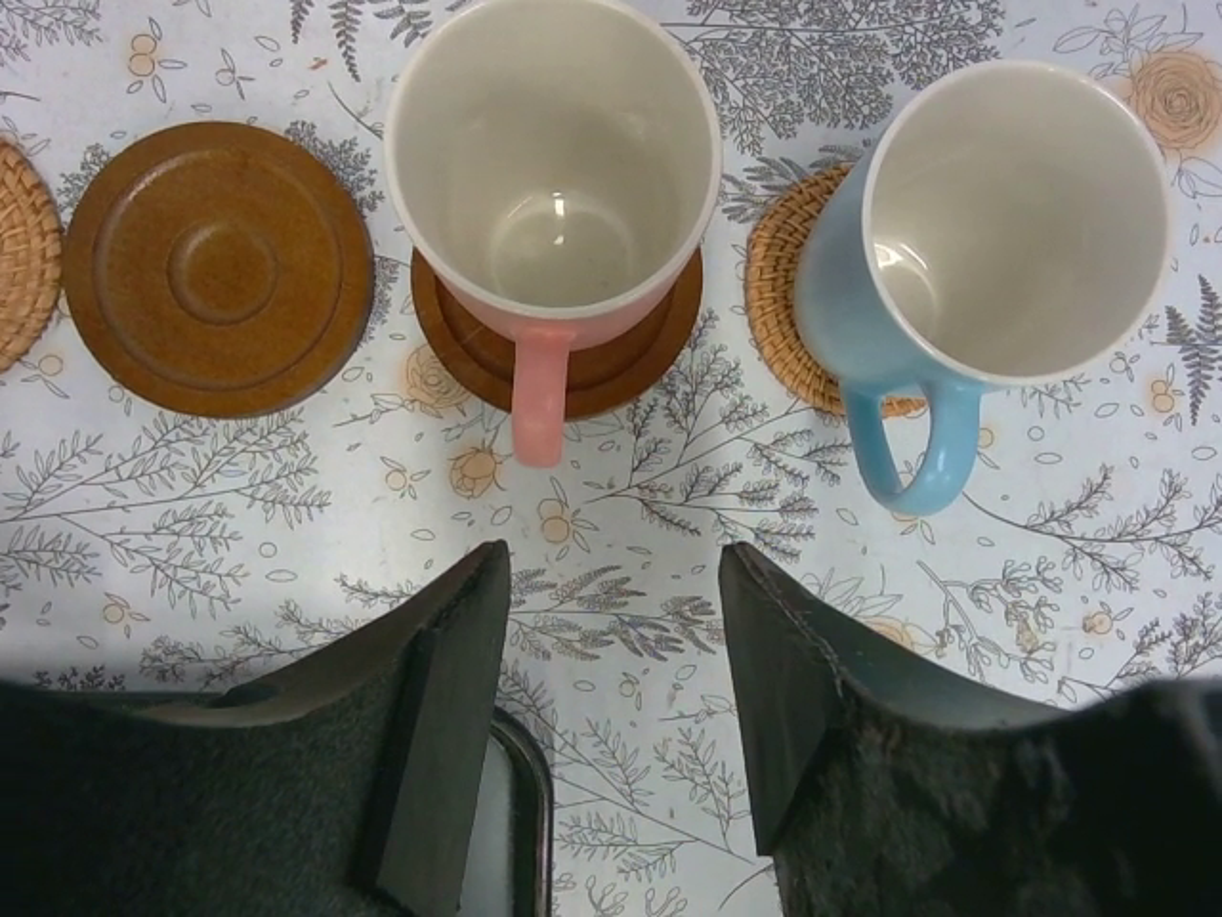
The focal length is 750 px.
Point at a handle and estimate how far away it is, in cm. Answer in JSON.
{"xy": [541, 358], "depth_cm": 19.1}
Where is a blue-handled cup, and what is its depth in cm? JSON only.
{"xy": [986, 256], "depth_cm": 25.4}
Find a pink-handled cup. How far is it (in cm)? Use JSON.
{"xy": [554, 134], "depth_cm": 23.7}
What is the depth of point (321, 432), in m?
0.285
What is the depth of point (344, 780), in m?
0.062
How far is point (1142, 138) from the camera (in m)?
0.188
